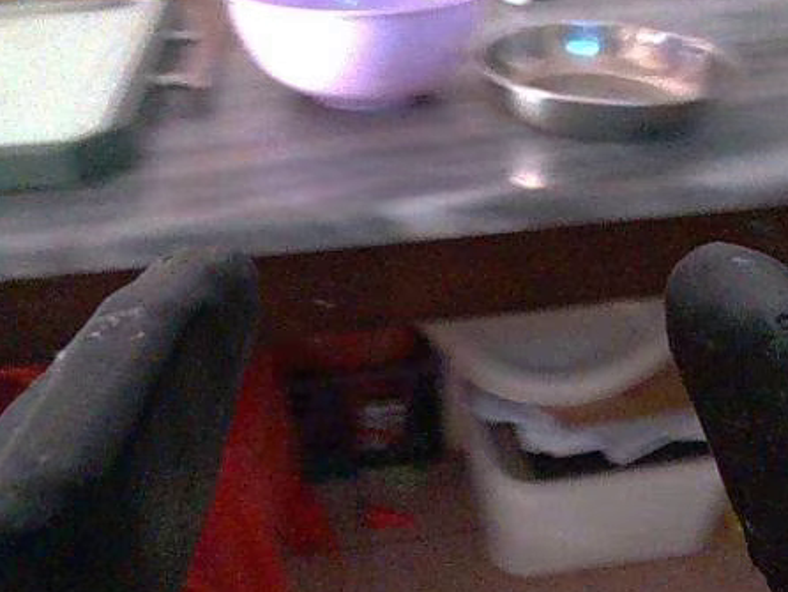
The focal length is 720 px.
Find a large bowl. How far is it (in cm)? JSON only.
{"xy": [357, 20], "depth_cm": 31.1}
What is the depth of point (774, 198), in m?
0.315
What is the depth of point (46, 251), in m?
0.275
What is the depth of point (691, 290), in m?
0.095
